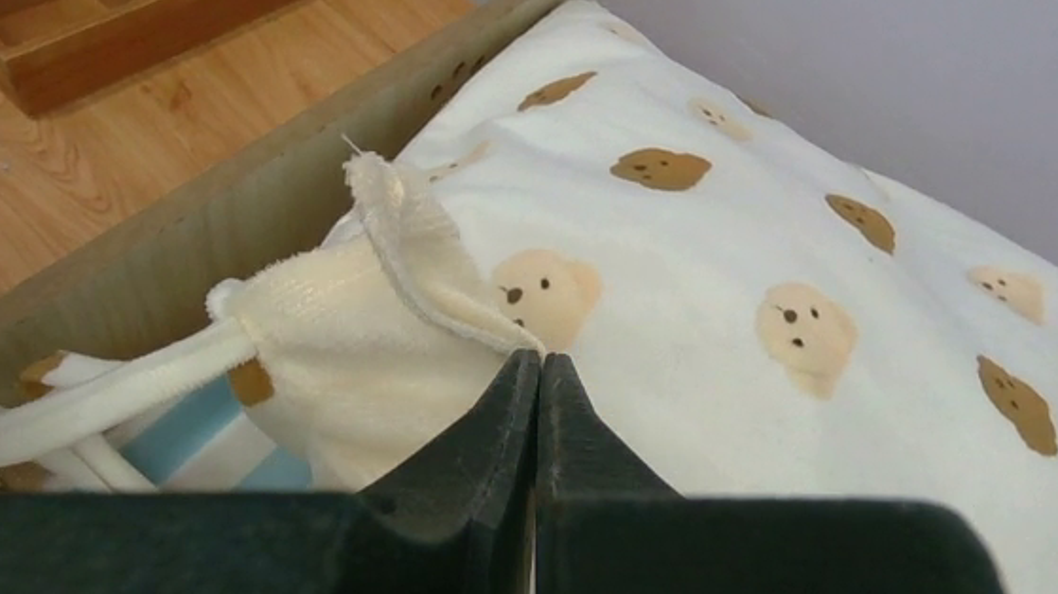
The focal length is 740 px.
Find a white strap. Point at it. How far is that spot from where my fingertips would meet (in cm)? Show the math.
Where the fingertips would meet: pixel (541, 371), depth: about 14.9 cm
White strap: pixel (52, 422), depth: about 16.8 cm
Forward = object depth - fingertip depth = 16.8 - 14.9 = 1.9 cm
Right of the fingertips: about -11.4 cm
Down from the fingertips: about 1.5 cm
Distance = sqrt(forward^2 + right^2 + down^2) = sqrt(1.9^2 + (-11.4)^2 + 1.5^2) = 11.7 cm
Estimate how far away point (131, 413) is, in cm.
16.9
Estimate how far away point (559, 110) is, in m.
0.299
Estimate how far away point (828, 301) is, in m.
0.239
